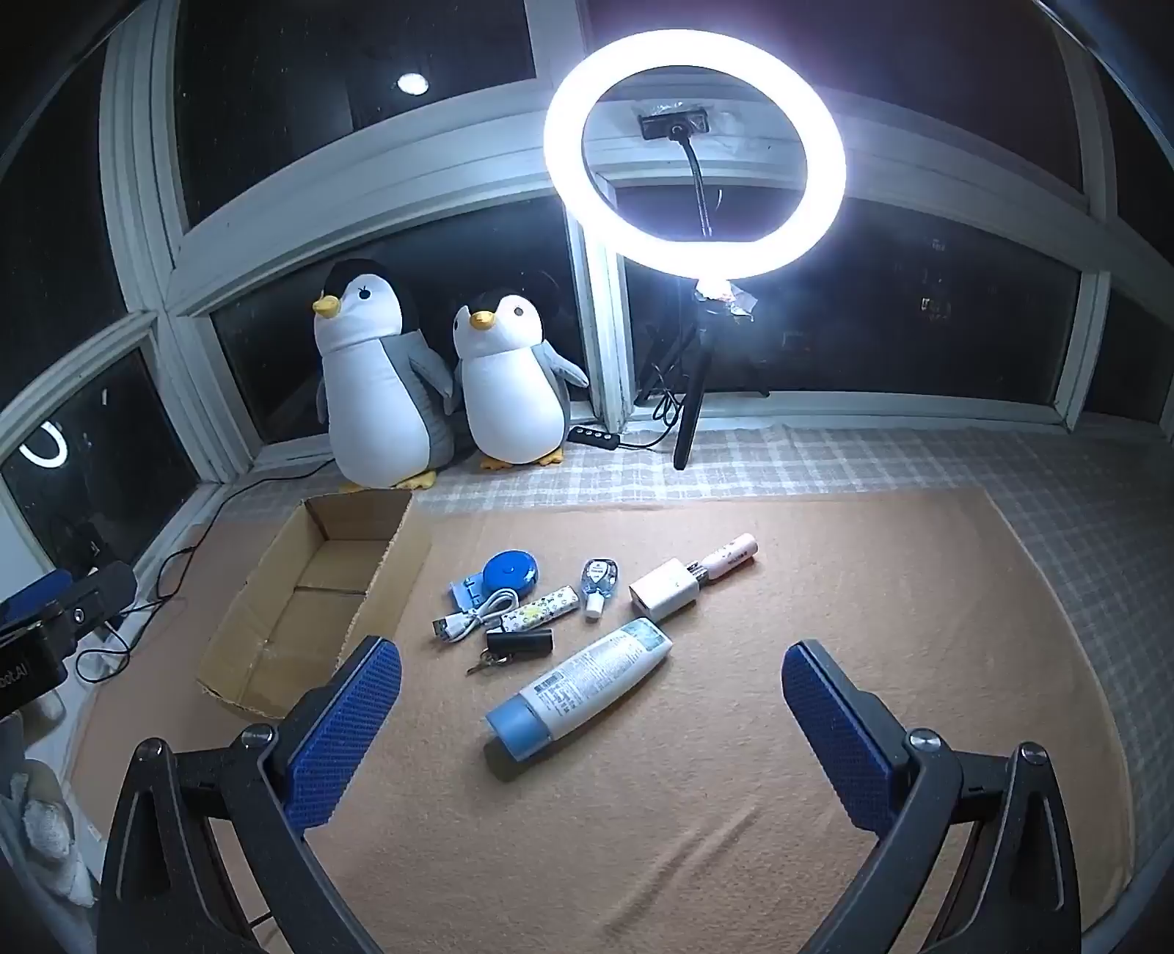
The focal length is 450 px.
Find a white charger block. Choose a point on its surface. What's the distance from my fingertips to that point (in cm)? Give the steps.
Where the fingertips would meet: pixel (593, 634), depth ≈ 12.9 cm
White charger block: pixel (670, 588), depth ≈ 35.5 cm
Forward = object depth - fingertip depth = 35.5 - 12.9 = 22.6 cm
Right of the fingertips ≈ 6.3 cm
Down from the fingertips ≈ 2.6 cm
Straight-line distance = sqrt(forward^2 + right^2 + down^2) = sqrt(22.6^2 + 6.3^2 + 2.6^2) = 23.6 cm
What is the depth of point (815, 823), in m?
0.212
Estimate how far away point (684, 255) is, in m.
0.384
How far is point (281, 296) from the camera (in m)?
0.525
